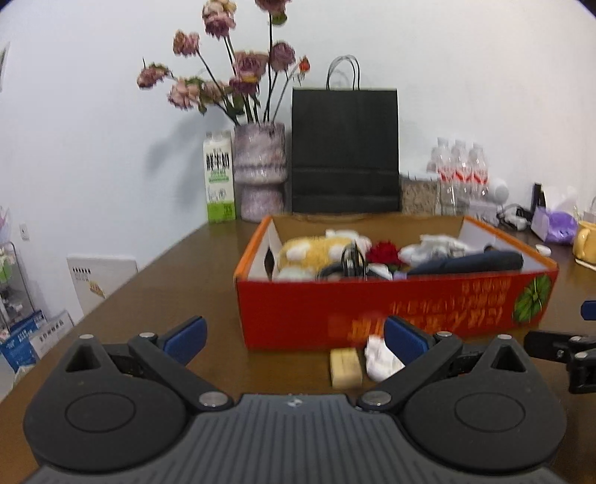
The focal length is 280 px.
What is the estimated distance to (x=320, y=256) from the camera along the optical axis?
1.050 ft

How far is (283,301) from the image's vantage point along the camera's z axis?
0.205 metres

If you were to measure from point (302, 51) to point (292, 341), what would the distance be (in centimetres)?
74.2

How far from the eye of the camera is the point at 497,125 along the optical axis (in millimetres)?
632

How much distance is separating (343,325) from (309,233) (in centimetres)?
22.7

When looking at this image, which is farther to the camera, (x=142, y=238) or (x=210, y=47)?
(x=142, y=238)

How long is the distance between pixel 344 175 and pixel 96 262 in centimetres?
96.6

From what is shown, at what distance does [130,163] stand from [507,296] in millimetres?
990

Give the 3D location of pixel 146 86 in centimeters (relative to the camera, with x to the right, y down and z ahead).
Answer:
(-35.4, -38.7, 50.7)

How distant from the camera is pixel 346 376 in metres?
0.186

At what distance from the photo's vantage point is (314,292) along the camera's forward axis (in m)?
0.201

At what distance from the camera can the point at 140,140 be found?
29.25 inches

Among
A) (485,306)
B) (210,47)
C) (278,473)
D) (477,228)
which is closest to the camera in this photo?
(278,473)

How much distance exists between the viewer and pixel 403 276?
13.19 inches

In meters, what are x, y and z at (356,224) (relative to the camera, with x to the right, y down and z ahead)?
(0.091, -0.038, 0.416)

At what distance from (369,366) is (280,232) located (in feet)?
0.883

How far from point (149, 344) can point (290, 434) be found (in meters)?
0.062

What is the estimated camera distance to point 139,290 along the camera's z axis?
0.339m

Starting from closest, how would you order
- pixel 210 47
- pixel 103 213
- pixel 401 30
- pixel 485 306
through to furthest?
pixel 485 306 < pixel 401 30 < pixel 210 47 < pixel 103 213

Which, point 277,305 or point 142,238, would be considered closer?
point 277,305

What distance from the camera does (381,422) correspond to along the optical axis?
0.050 metres

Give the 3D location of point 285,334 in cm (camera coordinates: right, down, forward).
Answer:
(-0.9, 6.9, 21.7)

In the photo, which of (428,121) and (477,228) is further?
(428,121)
